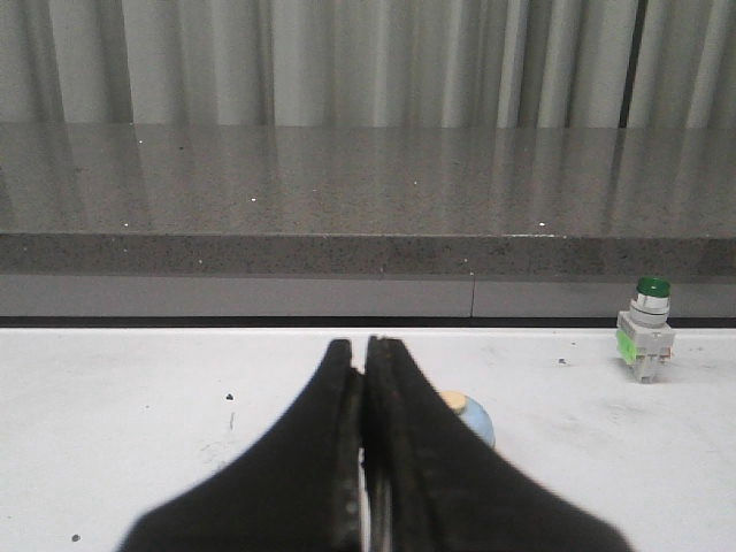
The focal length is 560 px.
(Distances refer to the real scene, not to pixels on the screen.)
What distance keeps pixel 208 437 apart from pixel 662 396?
34.6 cm

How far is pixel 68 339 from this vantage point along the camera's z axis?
1.713 ft

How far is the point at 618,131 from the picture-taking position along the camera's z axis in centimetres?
105.7

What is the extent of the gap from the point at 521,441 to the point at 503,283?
177 millimetres

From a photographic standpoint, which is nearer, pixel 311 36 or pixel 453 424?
pixel 453 424

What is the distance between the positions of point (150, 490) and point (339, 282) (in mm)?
245

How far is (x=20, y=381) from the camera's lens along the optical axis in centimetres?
45.8

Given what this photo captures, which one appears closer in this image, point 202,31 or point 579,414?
point 579,414

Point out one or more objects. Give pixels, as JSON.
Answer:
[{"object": "bell", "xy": [470, 418]}]

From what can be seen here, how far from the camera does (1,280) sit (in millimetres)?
531

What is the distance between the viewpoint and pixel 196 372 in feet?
1.552

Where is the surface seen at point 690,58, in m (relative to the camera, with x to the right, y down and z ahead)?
(0.609, -0.364, 1.076)

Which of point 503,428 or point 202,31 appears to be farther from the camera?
point 202,31

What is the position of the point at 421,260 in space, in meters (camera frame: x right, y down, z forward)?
(0.048, 0.009, 0.517)

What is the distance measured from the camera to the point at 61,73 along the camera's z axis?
1075 millimetres

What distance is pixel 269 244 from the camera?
20.19 inches

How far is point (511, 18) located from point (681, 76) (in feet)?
1.168

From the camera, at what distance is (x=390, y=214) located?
567mm
